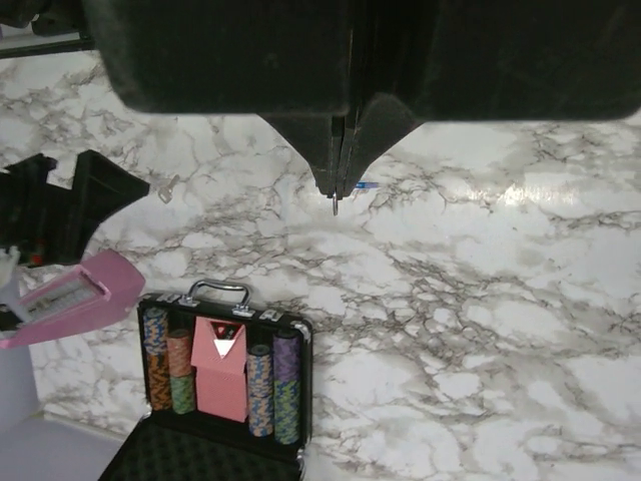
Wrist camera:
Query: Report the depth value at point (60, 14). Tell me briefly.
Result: Roughly 55.8 centimeters from the viewpoint.
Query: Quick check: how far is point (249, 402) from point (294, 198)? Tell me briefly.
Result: Close to 31.9 centimeters.
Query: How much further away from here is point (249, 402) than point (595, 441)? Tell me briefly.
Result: Approximately 11.6 centimeters.
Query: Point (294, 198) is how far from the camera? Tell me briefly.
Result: Roughly 54.5 centimeters.
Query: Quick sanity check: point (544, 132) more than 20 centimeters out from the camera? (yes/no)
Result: yes
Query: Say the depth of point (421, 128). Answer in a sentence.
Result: It's 47.1 centimeters away.
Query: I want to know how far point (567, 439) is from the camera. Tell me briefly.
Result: Around 49.0 centimeters.
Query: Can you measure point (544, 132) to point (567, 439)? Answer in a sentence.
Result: They're about 38.1 centimeters apart.
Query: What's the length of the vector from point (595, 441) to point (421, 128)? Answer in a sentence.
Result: The distance is about 44.0 centimeters.
